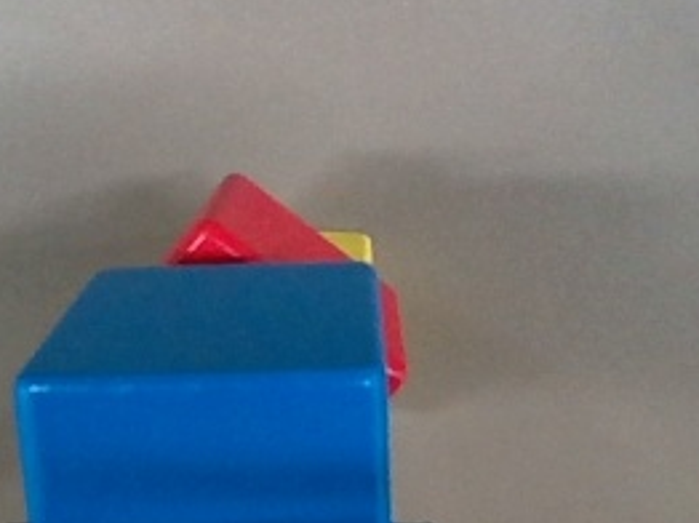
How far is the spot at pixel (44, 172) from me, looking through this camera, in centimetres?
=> Roughly 29.0cm.
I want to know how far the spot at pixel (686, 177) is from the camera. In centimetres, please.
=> Maybe 29.0cm.
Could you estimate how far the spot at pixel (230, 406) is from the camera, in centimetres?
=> 14.1cm or so.
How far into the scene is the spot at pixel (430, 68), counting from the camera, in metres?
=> That's 0.281m.
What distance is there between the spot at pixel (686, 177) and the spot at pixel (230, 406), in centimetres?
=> Somewhere around 19.0cm.
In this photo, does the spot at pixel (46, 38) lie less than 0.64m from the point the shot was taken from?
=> Yes.
